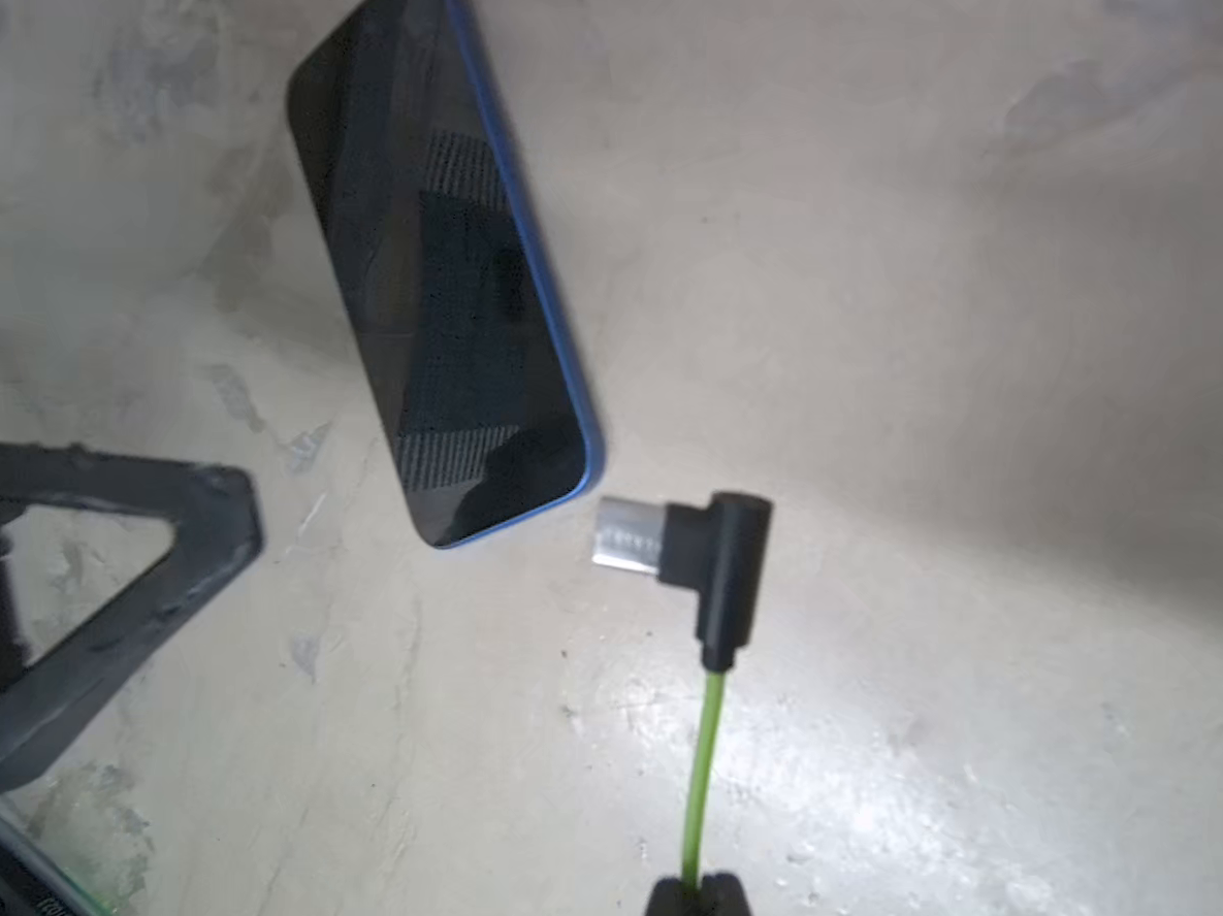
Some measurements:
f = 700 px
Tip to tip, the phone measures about 15.5 cm.
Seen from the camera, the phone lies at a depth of 21.1 cm.
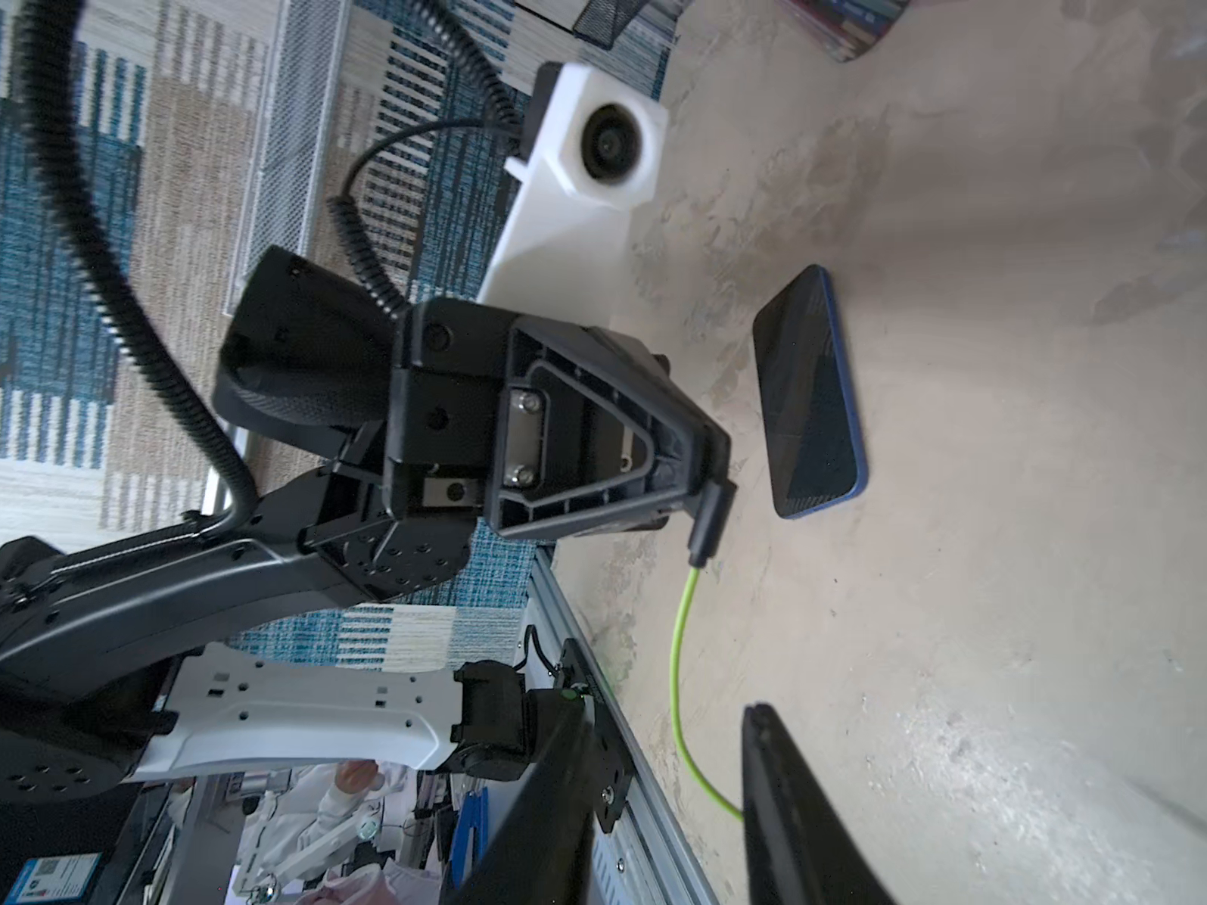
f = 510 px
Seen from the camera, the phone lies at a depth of 33.2 cm.
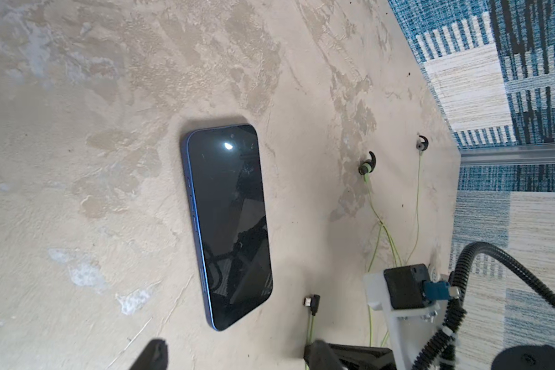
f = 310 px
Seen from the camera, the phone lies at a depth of 23.1 cm.
